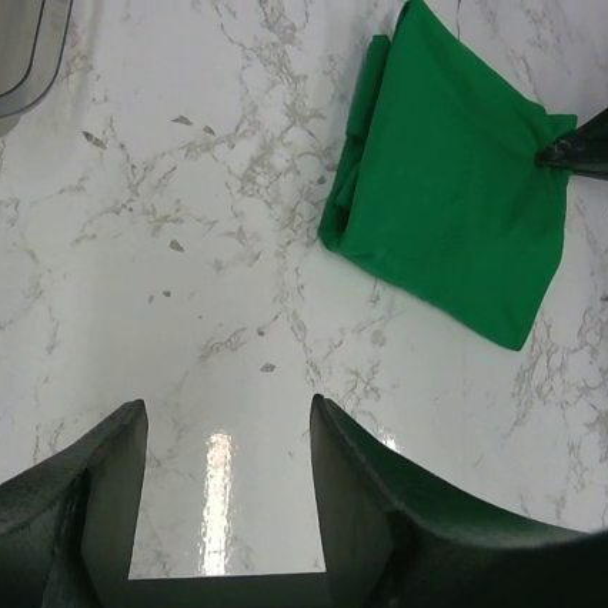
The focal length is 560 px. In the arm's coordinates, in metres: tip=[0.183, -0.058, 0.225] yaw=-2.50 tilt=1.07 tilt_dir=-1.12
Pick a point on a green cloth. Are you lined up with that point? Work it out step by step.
Green cloth: pixel (441, 206)
Going straight down, the gripper lands at: (121, 426)
Error right in the picture ≈ 0.236 m
Error up in the picture ≈ 0.167 m
Picture right, in the arm's axes = (cos(yaw), sin(yaw)) = (cos(-2.50), sin(-2.50)) = (-0.801, -0.598)
Picture up, in the arm's axes = (-sin(yaw), cos(yaw)) = (0.598, -0.801)
Move = error right × picture right + error up × picture up = 0.236 × (-0.801, -0.598) + 0.167 × (0.598, -0.801) = (-0.089, -0.275) m
Goal = tip + move = (0.183, -0.058) + (-0.089, -0.275) = (0.094, -0.333) m
Distance to move = √((-0.089)² + (-0.275)²) = 0.289 m
Lined up (within 0.02 m)? 0.289 ≥ 0.02, so no
